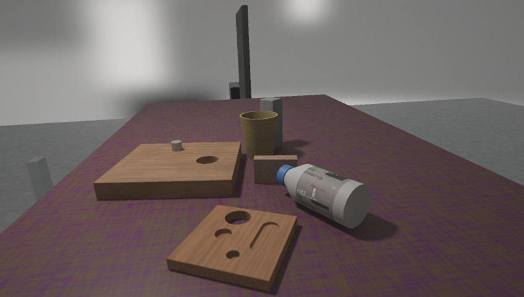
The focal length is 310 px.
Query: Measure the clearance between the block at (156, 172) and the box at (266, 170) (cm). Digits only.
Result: 3.0
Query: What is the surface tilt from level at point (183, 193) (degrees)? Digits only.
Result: 90
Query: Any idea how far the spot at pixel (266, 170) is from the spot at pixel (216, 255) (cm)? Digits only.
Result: 19.2
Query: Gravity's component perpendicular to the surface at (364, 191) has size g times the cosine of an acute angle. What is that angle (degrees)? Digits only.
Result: 90
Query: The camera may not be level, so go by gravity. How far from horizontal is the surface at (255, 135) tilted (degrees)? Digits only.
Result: 82
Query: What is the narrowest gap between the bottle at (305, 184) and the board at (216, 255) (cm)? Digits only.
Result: 2.4
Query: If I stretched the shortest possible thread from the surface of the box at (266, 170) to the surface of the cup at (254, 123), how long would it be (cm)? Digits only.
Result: 7.8
